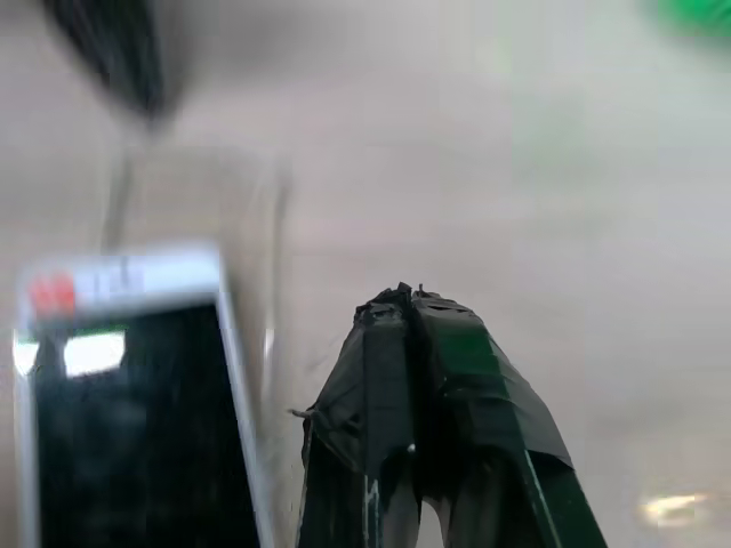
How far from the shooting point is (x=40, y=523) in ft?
0.40

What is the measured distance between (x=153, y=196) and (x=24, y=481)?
95mm

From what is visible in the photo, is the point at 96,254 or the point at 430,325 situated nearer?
the point at 430,325

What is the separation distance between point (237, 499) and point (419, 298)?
3.53 inches

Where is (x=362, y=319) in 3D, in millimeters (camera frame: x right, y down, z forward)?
(1, 8, 82)

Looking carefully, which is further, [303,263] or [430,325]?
[303,263]

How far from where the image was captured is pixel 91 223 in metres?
0.15

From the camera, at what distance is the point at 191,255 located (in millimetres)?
153

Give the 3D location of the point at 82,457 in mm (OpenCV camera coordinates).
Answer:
(-79, 53, 127)

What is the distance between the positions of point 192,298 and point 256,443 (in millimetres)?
51

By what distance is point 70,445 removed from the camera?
0.13 metres

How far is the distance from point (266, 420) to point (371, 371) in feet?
0.29

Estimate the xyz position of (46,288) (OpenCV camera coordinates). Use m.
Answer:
(-0.098, 0.005, 0.140)

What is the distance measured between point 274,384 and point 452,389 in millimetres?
95

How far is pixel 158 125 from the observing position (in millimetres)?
169

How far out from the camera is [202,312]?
0.15 metres

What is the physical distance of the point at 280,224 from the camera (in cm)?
16.4

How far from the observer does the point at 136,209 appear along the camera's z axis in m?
0.16

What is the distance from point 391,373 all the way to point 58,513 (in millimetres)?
118

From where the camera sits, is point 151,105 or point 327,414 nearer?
point 327,414

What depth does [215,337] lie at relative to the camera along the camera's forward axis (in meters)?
0.14
